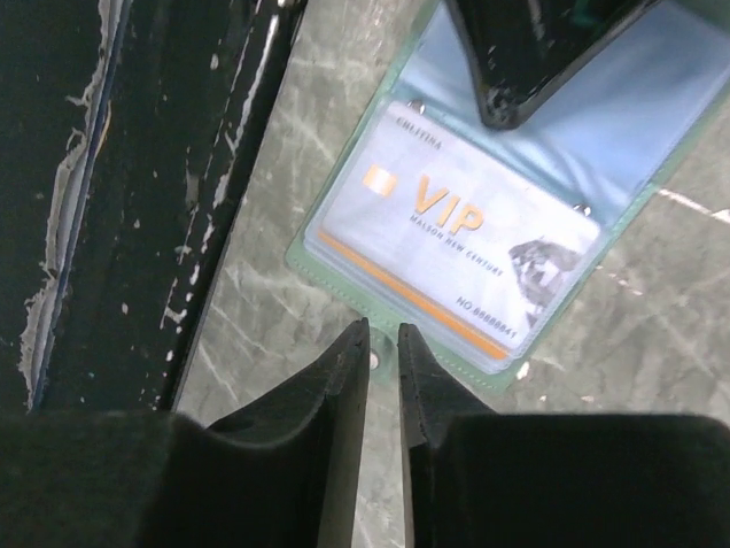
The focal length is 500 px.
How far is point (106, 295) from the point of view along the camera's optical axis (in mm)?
239

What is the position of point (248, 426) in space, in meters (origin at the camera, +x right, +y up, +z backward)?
(-0.017, -0.022, -0.074)

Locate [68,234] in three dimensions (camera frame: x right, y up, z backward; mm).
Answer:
(-132, 18, -232)

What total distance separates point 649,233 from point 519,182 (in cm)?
5.1

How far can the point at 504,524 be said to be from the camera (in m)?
0.029

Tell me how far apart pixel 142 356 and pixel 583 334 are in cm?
19.8

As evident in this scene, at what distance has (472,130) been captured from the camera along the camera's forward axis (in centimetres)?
18.2

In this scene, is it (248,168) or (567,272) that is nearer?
(567,272)

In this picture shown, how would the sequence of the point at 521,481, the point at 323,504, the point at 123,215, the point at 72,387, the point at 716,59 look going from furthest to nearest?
the point at 72,387, the point at 123,215, the point at 716,59, the point at 323,504, the point at 521,481

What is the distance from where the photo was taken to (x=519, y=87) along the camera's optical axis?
151mm

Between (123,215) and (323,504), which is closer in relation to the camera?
(323,504)

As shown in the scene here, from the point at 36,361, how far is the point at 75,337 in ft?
0.082

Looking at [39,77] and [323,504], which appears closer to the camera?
[323,504]

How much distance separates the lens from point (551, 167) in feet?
0.583

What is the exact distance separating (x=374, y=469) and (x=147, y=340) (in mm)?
121

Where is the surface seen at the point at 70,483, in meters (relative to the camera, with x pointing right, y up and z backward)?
(-0.018, -0.013, -0.032)

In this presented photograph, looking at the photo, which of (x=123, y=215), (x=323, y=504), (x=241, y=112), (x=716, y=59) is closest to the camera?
(x=323, y=504)

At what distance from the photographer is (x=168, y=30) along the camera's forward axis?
0.202 m

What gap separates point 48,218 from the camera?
0.230 meters

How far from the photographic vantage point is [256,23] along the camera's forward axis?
0.632 ft

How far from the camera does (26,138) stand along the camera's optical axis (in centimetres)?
22.4

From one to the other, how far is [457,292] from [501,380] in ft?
0.136
